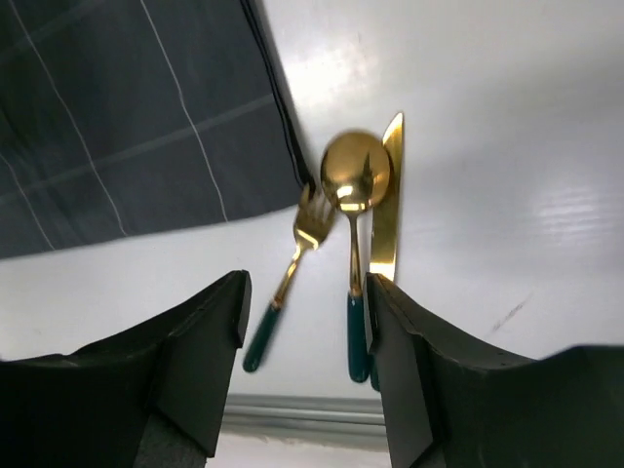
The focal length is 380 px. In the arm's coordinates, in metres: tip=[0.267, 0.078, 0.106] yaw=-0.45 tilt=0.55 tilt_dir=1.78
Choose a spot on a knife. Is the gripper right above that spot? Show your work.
Knife: at (388, 205)
Where the gripper would land: (362, 206)
Gap right in the image ~ 0.013 m
Gap up in the image ~ -0.002 m
Image right, in the arm's axes = (cos(yaw), sin(yaw)) = (cos(-0.45), sin(-0.45)) = (0.900, -0.435)
Image up, in the arm's axes = (-sin(yaw), cos(yaw)) = (0.435, 0.900)
Move = gap right * image right + gap up * image up = 0.013 * (0.900, -0.435) + (-0.002) * (0.435, 0.900) = (0.011, -0.007) m
Goal = tip + move = (0.267, 0.078) + (0.011, -0.007) = (0.278, 0.071) m
Distance to move = sqrt(0.011**2 + (-0.007)**2) = 0.013 m
Lined up (within 0.02 m)? 0.013 < 0.02, so yes
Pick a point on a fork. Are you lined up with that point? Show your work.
Fork: at (292, 263)
Where the gripper would land: (362, 206)
Gap right in the image ~ -0.050 m
Gap up in the image ~ -0.053 m
Image right, in the arm's axes = (cos(yaw), sin(yaw)) = (cos(-0.45), sin(-0.45)) = (0.900, -0.435)
Image up, in the arm's axes = (-sin(yaw), cos(yaw)) = (0.435, 0.900)
Move = gap right * image right + gap up * image up = -0.050 * (0.900, -0.435) + (-0.053) * (0.435, 0.900) = (-0.068, -0.026) m
Goal = tip + move = (0.267, 0.078) + (-0.068, -0.026) = (0.199, 0.052) m
Distance to move = sqrt((-0.068)**2 + (-0.026)**2) = 0.073 m
Lined up (within 0.02 m)? 0.073 >= 0.02, so no
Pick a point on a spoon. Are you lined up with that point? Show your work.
Spoon: at (354, 185)
Where the gripper would land: (362, 206)
Gap right in the image ~ -0.005 m
Gap up in the image ~ 0.011 m
Image right, in the arm's axes = (cos(yaw), sin(yaw)) = (cos(-0.45), sin(-0.45)) = (0.900, -0.435)
Image up, in the arm's axes = (-sin(yaw), cos(yaw)) = (0.435, 0.900)
Move = gap right * image right + gap up * image up = -0.005 * (0.900, -0.435) + 0.011 * (0.435, 0.900) = (0.000, 0.012) m
Goal = tip + move = (0.267, 0.078) + (0.000, 0.012) = (0.267, 0.090) m
Distance to move = sqrt(0.000**2 + 0.012**2) = 0.012 m
Lined up (within 0.02 m)? 0.012 < 0.02, so yes
